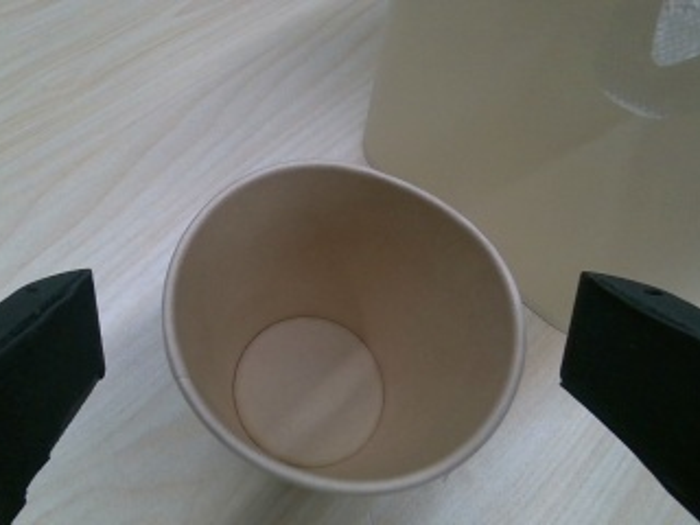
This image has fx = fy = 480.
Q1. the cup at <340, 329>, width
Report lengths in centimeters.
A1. Something like 7.4 cm.

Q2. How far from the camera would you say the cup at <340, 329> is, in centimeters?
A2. Roughly 18.2 cm.

